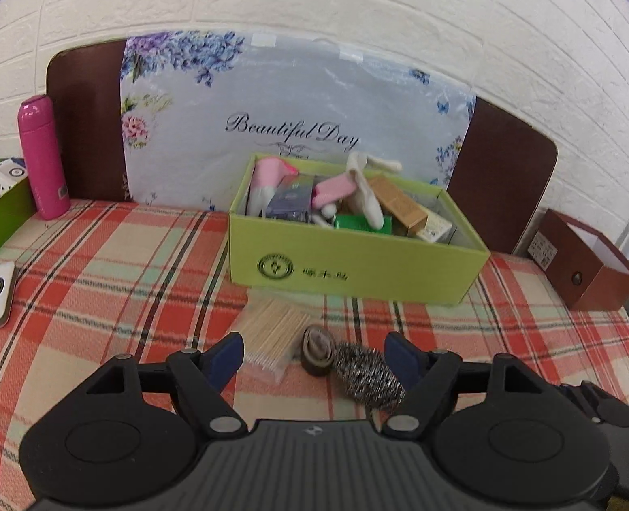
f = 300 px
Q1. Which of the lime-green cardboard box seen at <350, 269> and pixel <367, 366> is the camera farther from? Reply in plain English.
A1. Seen from the camera, of the lime-green cardboard box seen at <350, 269> and pixel <367, 366> the further one is the lime-green cardboard box seen at <350, 269>.

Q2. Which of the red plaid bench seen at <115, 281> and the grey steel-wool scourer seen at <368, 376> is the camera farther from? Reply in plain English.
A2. Seen from the camera, of the red plaid bench seen at <115, 281> and the grey steel-wool scourer seen at <368, 376> the further one is the red plaid bench.

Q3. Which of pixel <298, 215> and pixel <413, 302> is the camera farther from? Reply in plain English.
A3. Seen from the camera, of pixel <298, 215> and pixel <413, 302> the further one is pixel <413, 302>.

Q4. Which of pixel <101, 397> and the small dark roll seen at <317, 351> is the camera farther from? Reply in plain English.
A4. Seen from the camera, of pixel <101, 397> and the small dark roll seen at <317, 351> the further one is the small dark roll seen at <317, 351>.

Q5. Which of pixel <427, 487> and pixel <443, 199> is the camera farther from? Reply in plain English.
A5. Seen from the camera, of pixel <427, 487> and pixel <443, 199> the further one is pixel <443, 199>.

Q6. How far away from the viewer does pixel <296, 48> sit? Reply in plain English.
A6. From the viewpoint of this photo, pixel <296, 48> is 30.1 centimetres away.

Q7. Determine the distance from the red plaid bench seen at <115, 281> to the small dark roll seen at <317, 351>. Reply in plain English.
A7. The small dark roll seen at <317, 351> lies at a distance from the red plaid bench seen at <115, 281> of about 22.9 centimetres.

